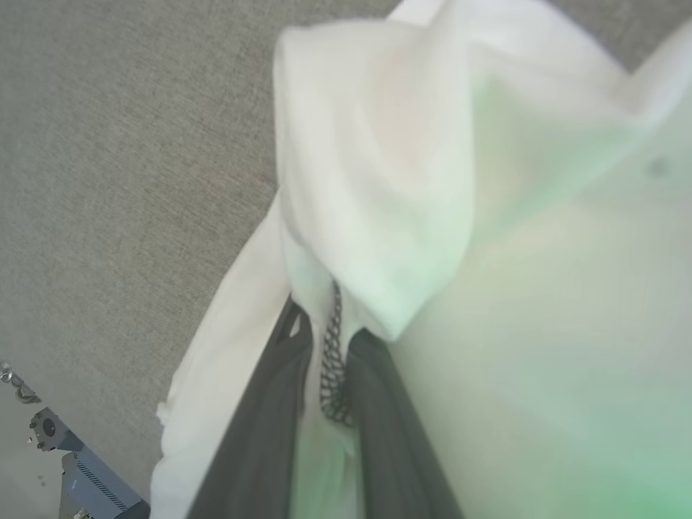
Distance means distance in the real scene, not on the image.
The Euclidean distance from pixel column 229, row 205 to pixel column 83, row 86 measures 8.3 cm.
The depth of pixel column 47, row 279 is 14.5 cm.
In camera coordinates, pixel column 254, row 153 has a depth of 11.5 cm.
